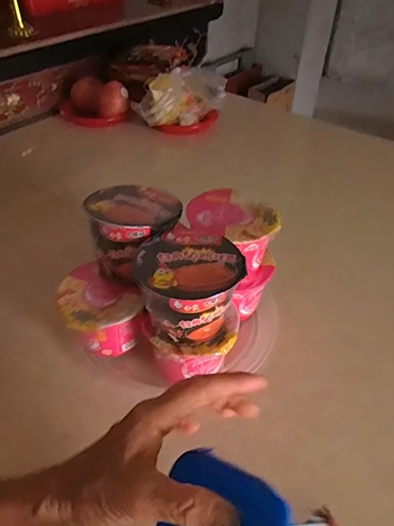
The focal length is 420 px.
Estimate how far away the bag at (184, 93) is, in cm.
89.9
